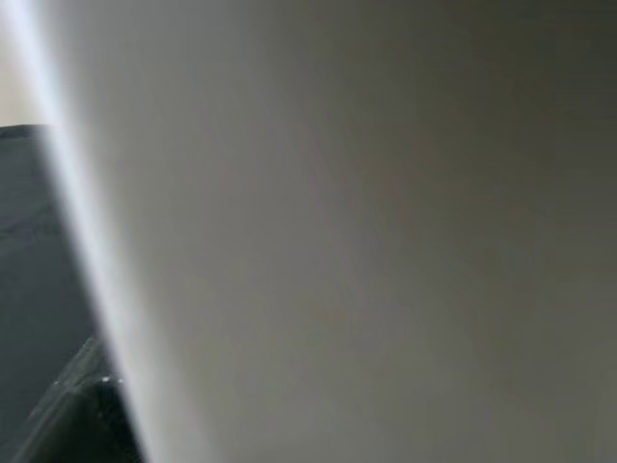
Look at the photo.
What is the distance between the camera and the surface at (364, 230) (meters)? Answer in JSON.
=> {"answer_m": 0.093}
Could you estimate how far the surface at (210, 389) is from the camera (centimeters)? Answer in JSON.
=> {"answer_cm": 6.4}
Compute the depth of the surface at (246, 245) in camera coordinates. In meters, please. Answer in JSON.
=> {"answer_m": 0.071}
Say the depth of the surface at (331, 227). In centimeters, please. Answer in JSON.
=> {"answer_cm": 8.1}
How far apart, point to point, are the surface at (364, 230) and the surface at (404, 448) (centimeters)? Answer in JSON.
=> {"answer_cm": 4.7}
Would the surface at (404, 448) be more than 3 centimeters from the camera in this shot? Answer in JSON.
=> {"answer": true}
